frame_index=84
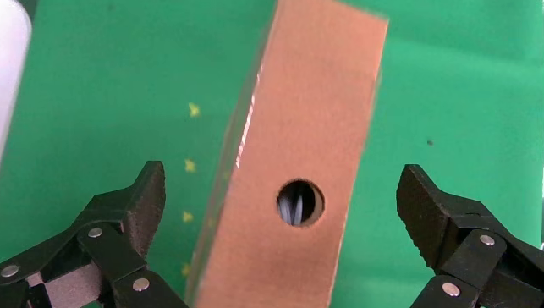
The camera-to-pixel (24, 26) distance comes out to 39.8 centimeters.
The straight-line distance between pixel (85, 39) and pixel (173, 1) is 10.2 centimeters.
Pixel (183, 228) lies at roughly 37.9 centimeters from the camera.
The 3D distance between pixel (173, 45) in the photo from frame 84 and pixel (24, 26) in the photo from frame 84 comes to 17.0 centimeters.
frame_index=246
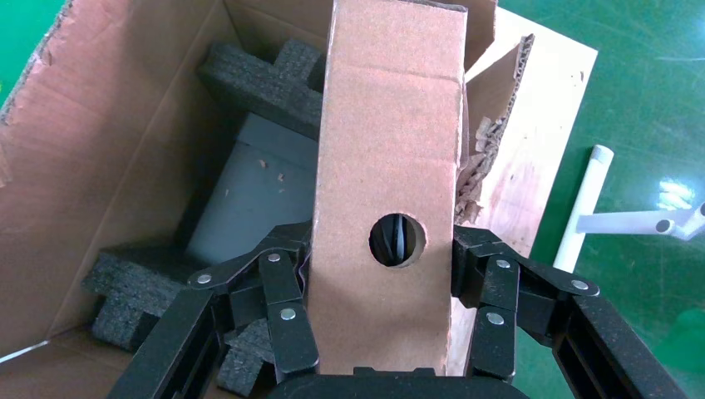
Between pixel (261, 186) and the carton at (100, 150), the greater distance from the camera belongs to pixel (261, 186).
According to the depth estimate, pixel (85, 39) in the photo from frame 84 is 38.5 centimeters from the camera.
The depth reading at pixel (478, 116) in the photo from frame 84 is 43.3 centimeters.
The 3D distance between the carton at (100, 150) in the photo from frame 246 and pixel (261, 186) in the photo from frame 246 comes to 20.2 centimeters.
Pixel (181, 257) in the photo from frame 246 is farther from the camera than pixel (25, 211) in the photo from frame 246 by 19.4 centimeters.
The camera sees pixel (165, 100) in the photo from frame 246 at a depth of 37.8 centimeters.
